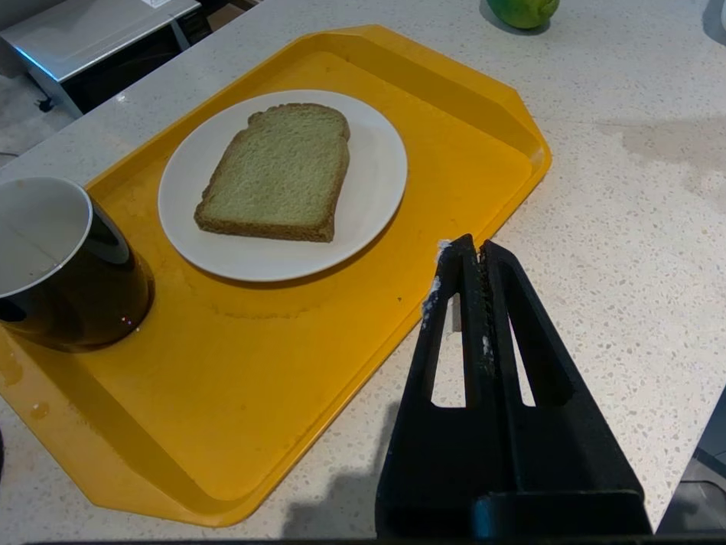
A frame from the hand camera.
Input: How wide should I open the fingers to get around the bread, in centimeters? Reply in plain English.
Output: For the bread, the width is 10.3cm.
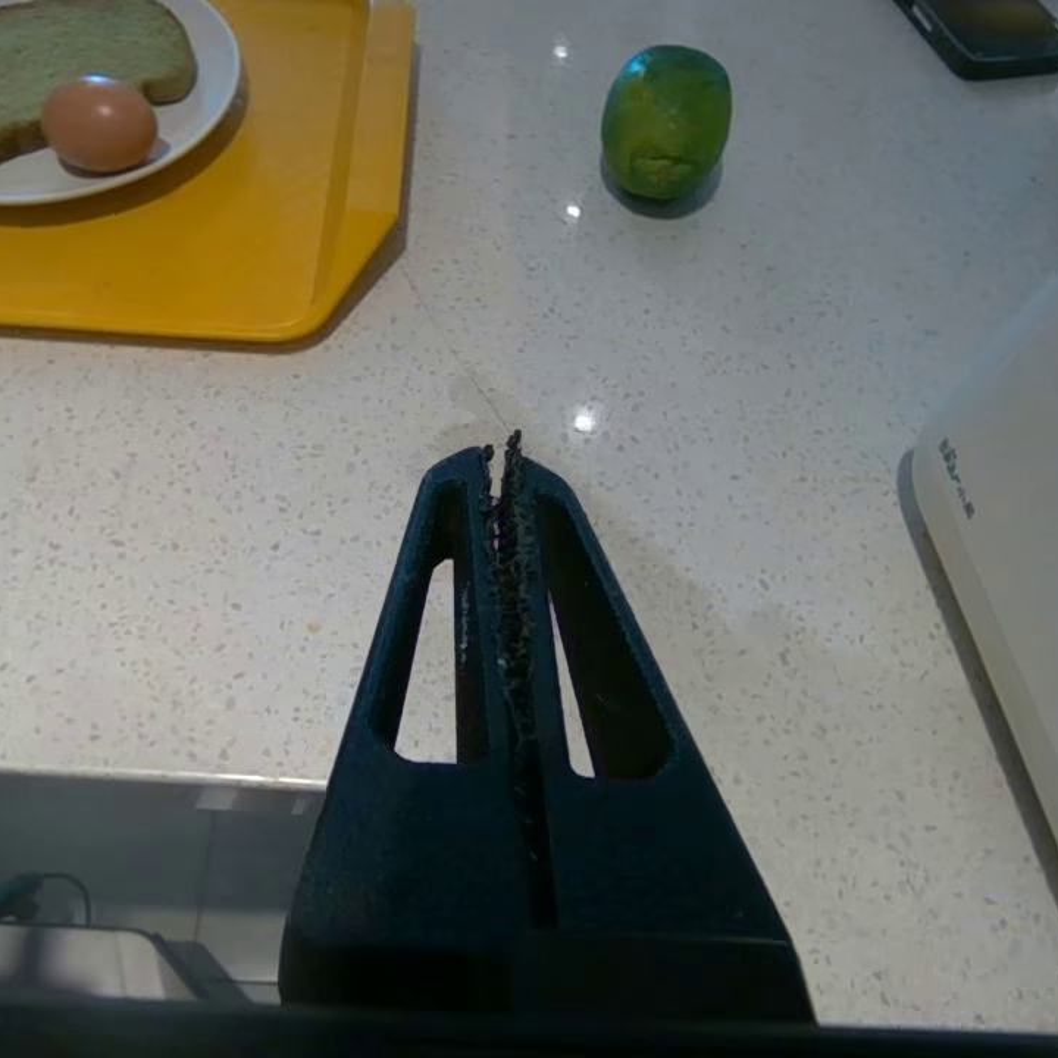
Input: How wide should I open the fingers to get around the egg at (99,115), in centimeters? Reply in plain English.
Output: For the egg at (99,115), the width is 5.5cm.
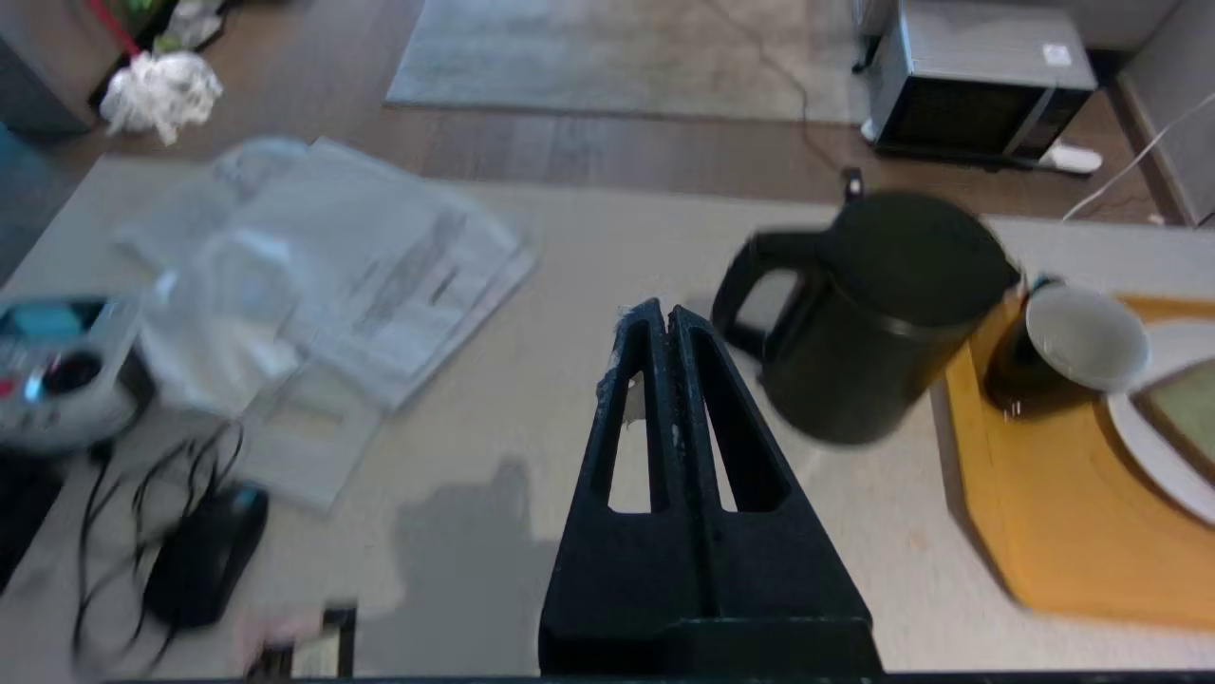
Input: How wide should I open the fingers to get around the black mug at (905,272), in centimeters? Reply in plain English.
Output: For the black mug at (905,272), the width is 20.3cm.
